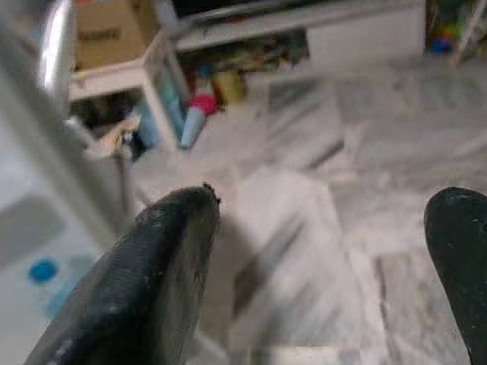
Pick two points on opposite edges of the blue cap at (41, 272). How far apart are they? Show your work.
Physical size ≈ 3.3 cm
Endpoints: (34, 280), (53, 261)
Apparent size = √((53 − 34)² + (280 − 261)²) = 27 px
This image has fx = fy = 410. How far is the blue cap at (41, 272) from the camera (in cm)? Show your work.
Depth = focal length × physical size / apparent size = 410 × 3.3 / 27 = 50.1 cm
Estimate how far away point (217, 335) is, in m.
0.989
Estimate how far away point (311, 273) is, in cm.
109.6
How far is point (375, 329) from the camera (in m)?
0.940
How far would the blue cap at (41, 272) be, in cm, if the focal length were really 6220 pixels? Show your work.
Depth = focal length × physical size / apparent size = 6220 × 3.3 / 27 = 760.2 cm
